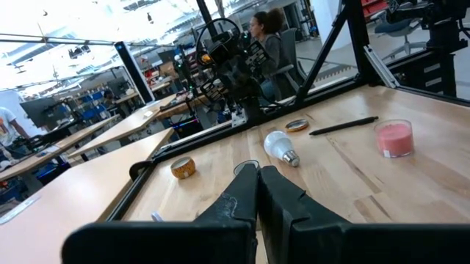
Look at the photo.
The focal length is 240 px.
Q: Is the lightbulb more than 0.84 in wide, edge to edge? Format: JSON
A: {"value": true}
